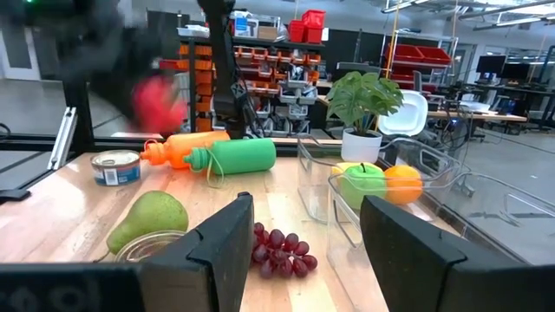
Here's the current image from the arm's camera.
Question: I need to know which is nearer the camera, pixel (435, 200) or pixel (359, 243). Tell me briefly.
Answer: Between pixel (359, 243) and pixel (435, 200), the nearer to the camera turns out to be pixel (359, 243).

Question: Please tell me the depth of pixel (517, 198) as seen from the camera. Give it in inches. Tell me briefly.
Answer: Pixel (517, 198) has a depth from the camera of 14.9 in.

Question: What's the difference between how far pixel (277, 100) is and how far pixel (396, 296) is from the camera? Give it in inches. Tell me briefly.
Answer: Measured from the camera, pixel (277, 100) sits behind pixel (396, 296) by 87.2 in.

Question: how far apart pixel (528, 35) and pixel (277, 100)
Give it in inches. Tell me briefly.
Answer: Pixel (528, 35) and pixel (277, 100) are 192.1 in apart.

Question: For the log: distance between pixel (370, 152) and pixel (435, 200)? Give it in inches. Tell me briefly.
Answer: The direct distance between pixel (370, 152) and pixel (435, 200) works out to 8.0 in.

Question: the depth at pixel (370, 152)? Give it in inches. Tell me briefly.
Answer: Measured from the camera, pixel (370, 152) is 27.1 in away.

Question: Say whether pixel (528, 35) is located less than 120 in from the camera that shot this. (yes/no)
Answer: No.

